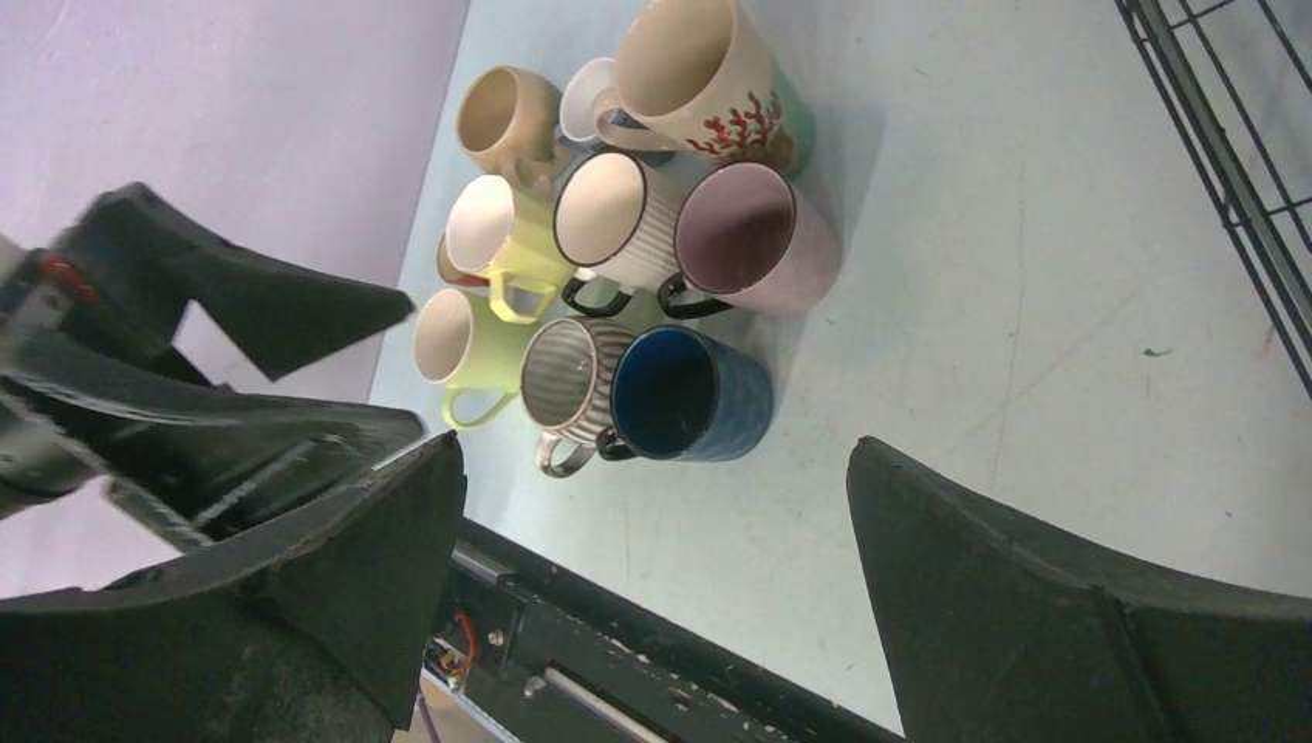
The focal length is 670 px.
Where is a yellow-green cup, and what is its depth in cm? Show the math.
Position in the image: (503, 251)
Edge pixels: (458, 198), (555, 294)
Apparent size = √((555 − 458)² + (294 − 198)²) = 136 px
Actual size ≈ 11.2 cm
Distance = focal length × actual size ÷ apparent size = 670 × 11.2 ÷ 136 = 55.2 cm
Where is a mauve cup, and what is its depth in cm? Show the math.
Position in the image: (744, 248)
Edge pixels: (675, 241), (835, 236)
Apparent size = √((835 − 675)² + (241 − 236)²) = 160 px
Actual size ≈ 10.7 cm
Distance = focal length × actual size ÷ apparent size = 670 × 10.7 ÷ 160 = 44.8 cm
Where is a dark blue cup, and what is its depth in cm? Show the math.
Position in the image: (690, 390)
Edge pixels: (611, 393), (772, 393)
Apparent size = 772 − 611 = 161 px
Actual size ≈ 11.3 cm
Distance = focal length × actual size ÷ apparent size = 670 × 11.3 ÷ 161 = 47.0 cm
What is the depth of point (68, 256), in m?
0.24
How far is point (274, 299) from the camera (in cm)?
29.8
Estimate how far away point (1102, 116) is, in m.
0.39
